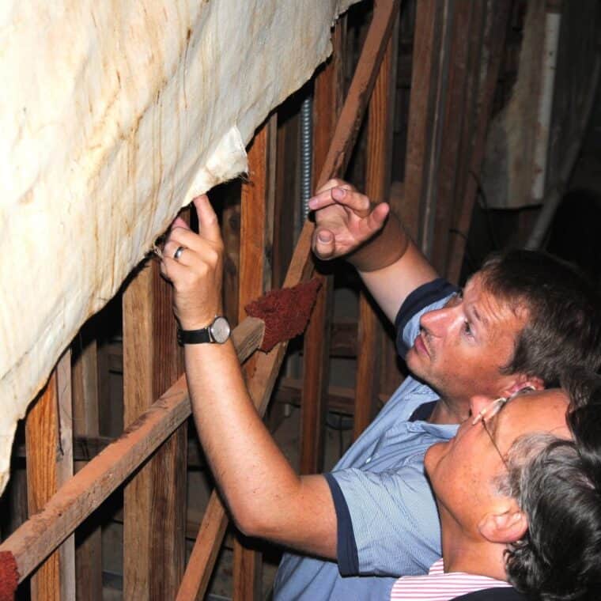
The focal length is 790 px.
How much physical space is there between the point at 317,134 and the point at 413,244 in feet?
1.56

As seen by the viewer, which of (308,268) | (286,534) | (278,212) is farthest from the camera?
(278,212)

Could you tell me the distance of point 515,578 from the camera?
146 cm

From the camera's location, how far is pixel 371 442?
7.36 ft

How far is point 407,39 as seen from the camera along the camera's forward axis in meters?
4.19

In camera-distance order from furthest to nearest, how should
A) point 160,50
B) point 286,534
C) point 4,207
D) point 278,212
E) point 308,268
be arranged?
point 278,212 > point 308,268 > point 286,534 > point 160,50 > point 4,207

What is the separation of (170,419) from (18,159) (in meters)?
0.83

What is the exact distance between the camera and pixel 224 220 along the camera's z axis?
306 centimetres

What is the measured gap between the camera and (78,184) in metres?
1.26

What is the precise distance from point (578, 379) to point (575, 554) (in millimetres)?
381

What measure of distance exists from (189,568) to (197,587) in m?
0.06

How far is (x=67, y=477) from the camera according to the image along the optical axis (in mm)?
1514

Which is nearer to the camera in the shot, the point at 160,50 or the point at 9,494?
the point at 160,50

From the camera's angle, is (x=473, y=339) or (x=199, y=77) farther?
(x=473, y=339)

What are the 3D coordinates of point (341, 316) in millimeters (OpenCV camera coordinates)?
(228, 91, 4406)

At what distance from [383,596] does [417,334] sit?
0.76m

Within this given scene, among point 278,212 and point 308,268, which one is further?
point 278,212

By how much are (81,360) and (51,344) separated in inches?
43.6

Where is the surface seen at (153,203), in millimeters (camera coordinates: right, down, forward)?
(-289, -190, 1541)

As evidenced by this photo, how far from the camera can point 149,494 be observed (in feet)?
6.33

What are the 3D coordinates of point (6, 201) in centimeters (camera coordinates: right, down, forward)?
(-41, -14, 110)

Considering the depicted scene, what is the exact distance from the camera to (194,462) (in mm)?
3293

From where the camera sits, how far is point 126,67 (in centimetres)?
131
